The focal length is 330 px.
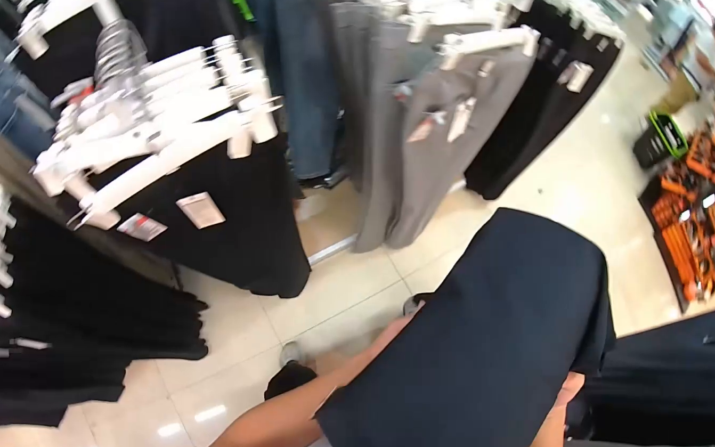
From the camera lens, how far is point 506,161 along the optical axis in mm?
1299

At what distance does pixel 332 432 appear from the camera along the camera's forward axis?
8.56 inches

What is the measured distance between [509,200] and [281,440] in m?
1.667

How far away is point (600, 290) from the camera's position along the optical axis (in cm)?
21.1

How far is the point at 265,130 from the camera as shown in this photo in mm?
375

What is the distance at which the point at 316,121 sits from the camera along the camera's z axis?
1.073 meters

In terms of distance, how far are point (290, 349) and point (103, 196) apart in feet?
3.656

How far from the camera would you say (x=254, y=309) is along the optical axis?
1.335 meters

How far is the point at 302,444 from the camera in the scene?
0.333m

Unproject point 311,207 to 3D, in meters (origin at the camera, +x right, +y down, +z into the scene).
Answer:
(-0.205, -0.075, 1.478)

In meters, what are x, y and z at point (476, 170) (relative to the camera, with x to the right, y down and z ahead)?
(0.546, -0.244, 1.420)

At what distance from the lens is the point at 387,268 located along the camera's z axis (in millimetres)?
1480

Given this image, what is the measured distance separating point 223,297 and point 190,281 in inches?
7.75

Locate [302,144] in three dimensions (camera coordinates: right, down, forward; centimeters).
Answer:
(-19.3, -29.0, 115.3)

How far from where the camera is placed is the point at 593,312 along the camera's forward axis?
0.688ft

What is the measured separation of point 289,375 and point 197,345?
0.715m

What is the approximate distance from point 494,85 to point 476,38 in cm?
16.9

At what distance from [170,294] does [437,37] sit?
4.369 feet
